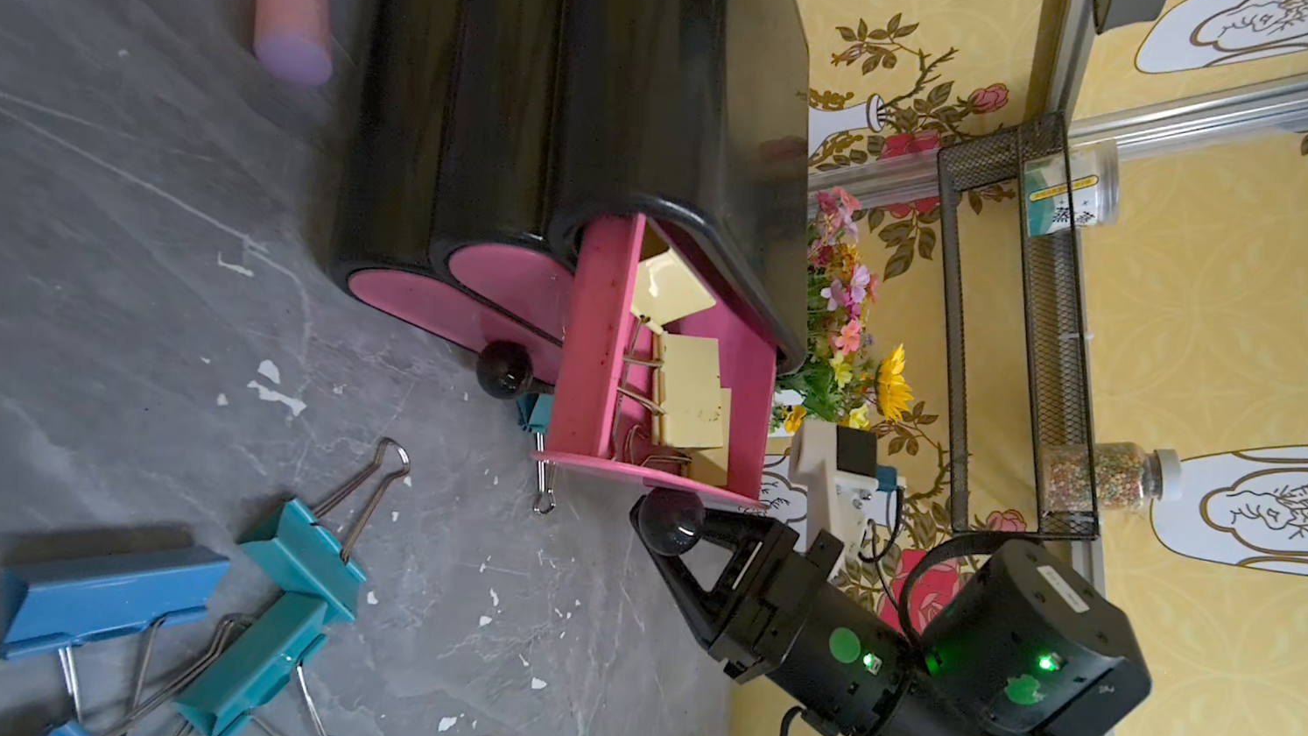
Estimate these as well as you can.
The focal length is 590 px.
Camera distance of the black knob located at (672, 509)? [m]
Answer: approx. 0.276 m
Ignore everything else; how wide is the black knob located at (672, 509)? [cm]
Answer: approx. 3.1 cm
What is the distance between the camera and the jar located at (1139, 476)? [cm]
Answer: approx. 55.6 cm
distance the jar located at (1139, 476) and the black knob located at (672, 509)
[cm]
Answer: approx. 52.0 cm
